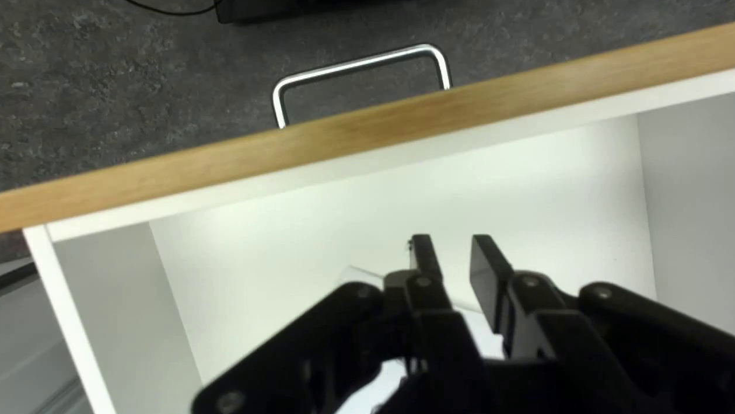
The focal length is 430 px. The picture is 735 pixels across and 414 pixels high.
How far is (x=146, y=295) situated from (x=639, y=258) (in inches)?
14.11

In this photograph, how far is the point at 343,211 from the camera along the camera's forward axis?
32.2 centimetres

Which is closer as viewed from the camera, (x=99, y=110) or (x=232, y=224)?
(x=232, y=224)

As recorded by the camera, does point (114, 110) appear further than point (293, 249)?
Yes

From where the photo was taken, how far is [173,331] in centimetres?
32.8

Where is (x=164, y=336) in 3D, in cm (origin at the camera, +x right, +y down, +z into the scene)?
(-15.0, 9.6, 31.7)

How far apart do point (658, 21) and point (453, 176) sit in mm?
935

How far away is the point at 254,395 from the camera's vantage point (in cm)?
8.4

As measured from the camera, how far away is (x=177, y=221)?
32.6 cm

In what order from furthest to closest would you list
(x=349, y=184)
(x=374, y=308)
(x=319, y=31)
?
(x=319, y=31), (x=349, y=184), (x=374, y=308)

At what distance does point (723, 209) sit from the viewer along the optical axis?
0.238m

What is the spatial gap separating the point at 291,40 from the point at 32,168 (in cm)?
70.9

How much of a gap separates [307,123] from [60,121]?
1.109 m

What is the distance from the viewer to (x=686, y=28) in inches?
36.96

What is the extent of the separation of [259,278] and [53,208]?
0.159 meters

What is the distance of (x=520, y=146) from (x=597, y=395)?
10.00 inches

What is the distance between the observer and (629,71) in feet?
0.578

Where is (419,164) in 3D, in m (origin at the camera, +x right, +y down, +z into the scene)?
(0.038, -0.031, 0.313)

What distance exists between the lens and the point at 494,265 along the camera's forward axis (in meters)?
0.141

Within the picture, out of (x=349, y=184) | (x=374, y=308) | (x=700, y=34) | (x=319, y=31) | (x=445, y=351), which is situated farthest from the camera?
(x=319, y=31)

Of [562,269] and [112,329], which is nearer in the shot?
[112,329]

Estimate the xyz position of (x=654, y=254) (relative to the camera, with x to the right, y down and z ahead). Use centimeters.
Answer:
(21.0, 3.5, 31.1)

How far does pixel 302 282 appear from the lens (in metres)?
0.333
